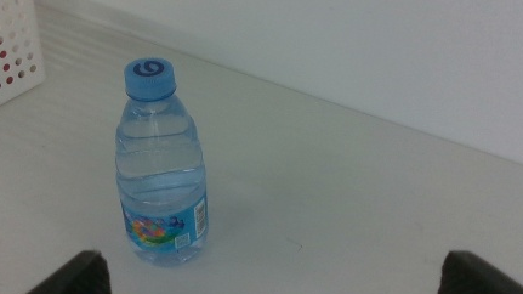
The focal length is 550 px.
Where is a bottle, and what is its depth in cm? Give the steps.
Location: (159, 160)
Edges: (117, 165), (201, 159)
Size in the image = √((201 − 117)² + (165 − 159)²) = 84 px
Actual size ≈ 5.8 cm
Depth = focal length × actual size ÷ size in the image = 550 × 5.8 ÷ 84 = 38.0 cm
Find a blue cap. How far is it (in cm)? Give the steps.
Location: (148, 74)
Edges: (125, 79), (174, 79)
Size in the image = 174 − 125 = 49 px
Actual size ≈ 3.0 cm
Depth = focal length × actual size ÷ size in the image = 550 × 3.0 ÷ 49 = 33.7 cm
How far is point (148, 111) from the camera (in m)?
0.35
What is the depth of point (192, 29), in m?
0.69
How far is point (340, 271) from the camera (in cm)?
43.3
